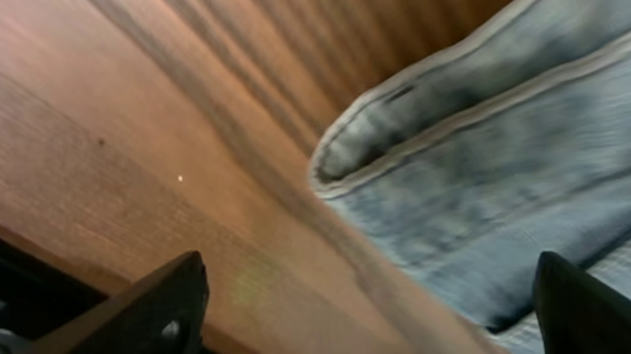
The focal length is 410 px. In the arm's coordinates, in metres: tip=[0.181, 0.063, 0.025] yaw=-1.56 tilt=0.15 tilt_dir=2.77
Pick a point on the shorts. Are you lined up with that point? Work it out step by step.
Shorts: pixel (500, 152)
Going straight down, the gripper lands at: (377, 184)
Error right in the picture ≈ 0.034 m
Error up in the picture ≈ 0.011 m
Picture right, in the arm's axes = (cos(yaw), sin(yaw)) = (cos(-1.56), sin(-1.56)) = (0.011, -1.000)
Picture up, in the arm's axes = (-sin(yaw), cos(yaw)) = (1.000, 0.011)
Move = error right × picture right + error up × picture up = 0.034 × (0.011, -1.000) + 0.011 × (1.000, 0.011) = (0.011, -0.034) m
Goal = tip + move = (0.181, 0.063) + (0.011, -0.034) = (0.192, 0.029) m
Distance to move = √(0.011² + (-0.034)²) = 0.036 m
Lined up (within 0.02 m)? 0.036 ≥ 0.02, so no
